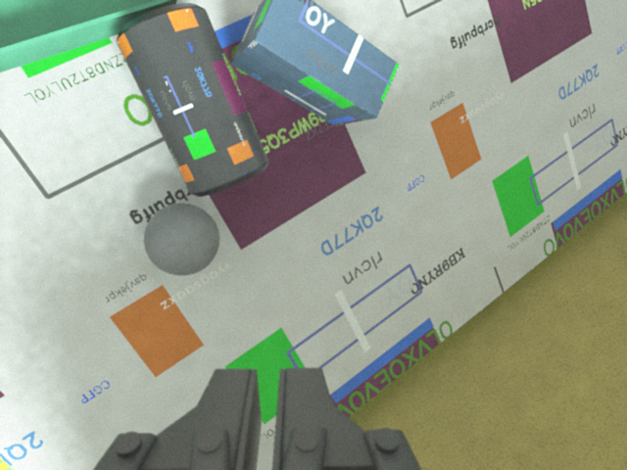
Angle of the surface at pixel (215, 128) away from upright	87 degrees
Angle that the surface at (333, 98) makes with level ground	90 degrees
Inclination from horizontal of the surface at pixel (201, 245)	22 degrees
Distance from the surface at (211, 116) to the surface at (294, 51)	7.4 cm
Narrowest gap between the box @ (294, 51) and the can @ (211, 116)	1.2 cm
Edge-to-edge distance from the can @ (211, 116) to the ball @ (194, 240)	0.8 cm
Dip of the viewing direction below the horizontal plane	65 degrees
